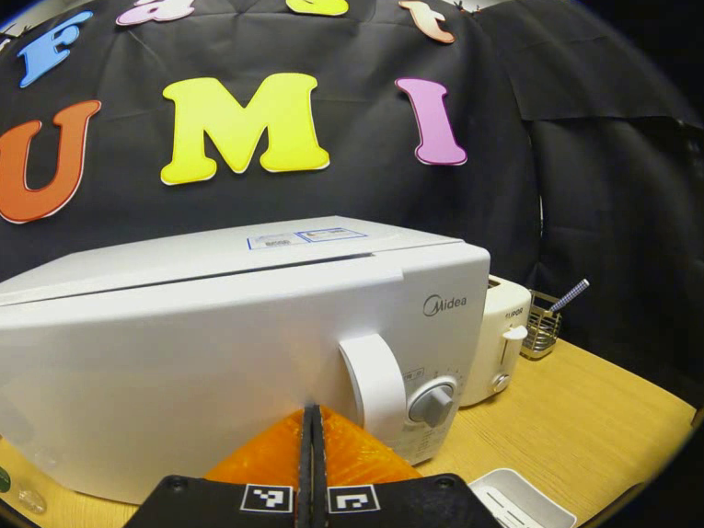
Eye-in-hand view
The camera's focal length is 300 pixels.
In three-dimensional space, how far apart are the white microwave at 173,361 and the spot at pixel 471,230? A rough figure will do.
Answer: Estimated: 77 cm.
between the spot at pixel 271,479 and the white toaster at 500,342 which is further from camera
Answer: The white toaster at 500,342, it's more distant.
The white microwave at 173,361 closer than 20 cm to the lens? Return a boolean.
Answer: true
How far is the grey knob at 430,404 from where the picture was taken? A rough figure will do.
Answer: The depth is 17 cm.
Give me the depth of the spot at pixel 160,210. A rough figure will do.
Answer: 47 cm.
